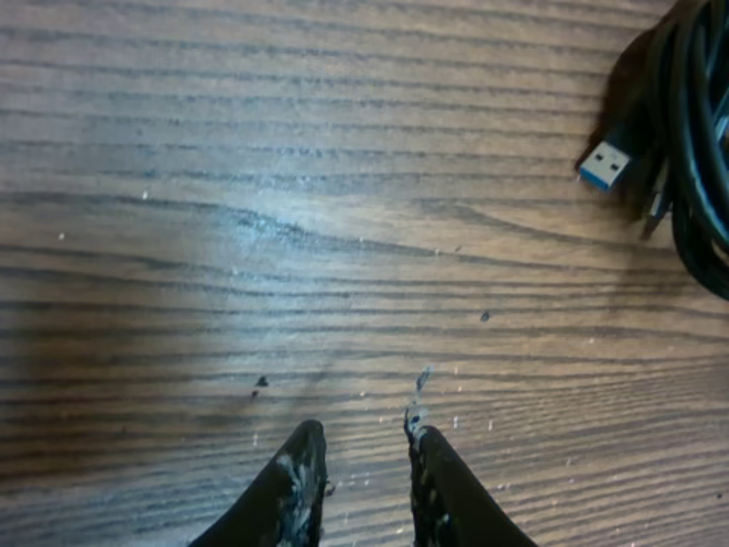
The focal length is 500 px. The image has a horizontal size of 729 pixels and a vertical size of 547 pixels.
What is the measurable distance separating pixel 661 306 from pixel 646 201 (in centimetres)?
4.0

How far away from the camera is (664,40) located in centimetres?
16.5

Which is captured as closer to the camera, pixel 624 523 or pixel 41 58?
pixel 41 58

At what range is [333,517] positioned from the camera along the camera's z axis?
0.430 feet

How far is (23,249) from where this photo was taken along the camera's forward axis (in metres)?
0.106

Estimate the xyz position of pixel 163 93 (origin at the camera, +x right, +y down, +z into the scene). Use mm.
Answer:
(-48, -43, 118)

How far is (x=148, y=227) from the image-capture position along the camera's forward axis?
0.116 meters

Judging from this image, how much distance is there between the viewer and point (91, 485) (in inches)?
4.33

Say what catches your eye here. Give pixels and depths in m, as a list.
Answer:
- blue-cored plug (609, 163): 0.163 m

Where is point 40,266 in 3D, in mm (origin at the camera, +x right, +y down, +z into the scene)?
(-70, -1, 107)

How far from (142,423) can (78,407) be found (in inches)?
0.54

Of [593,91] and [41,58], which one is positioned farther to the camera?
[593,91]

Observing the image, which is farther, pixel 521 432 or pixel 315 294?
pixel 521 432

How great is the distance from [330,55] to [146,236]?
6.8cm

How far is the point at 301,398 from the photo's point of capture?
5.06 inches

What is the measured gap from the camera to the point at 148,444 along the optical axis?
11.4 centimetres

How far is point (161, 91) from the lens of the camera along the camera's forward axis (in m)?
0.117

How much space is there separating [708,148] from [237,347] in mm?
145
